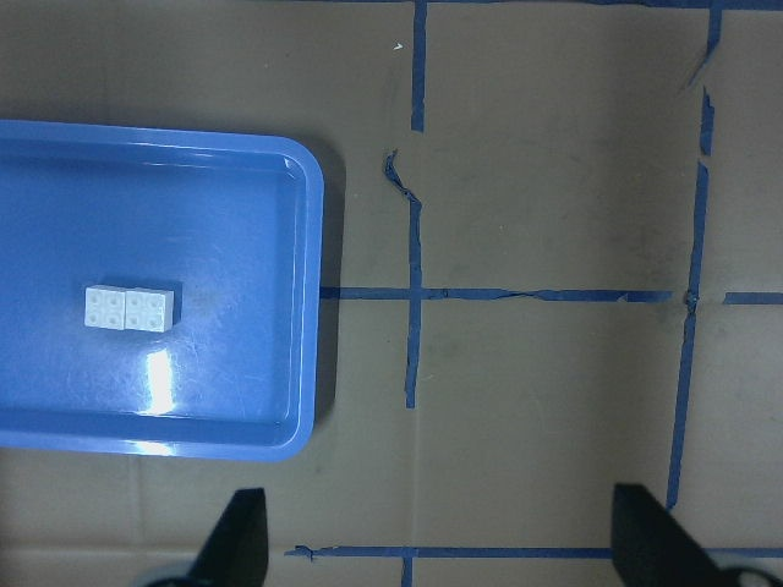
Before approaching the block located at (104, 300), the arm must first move 24.9 centimeters to the left and 2.5 centimeters up.
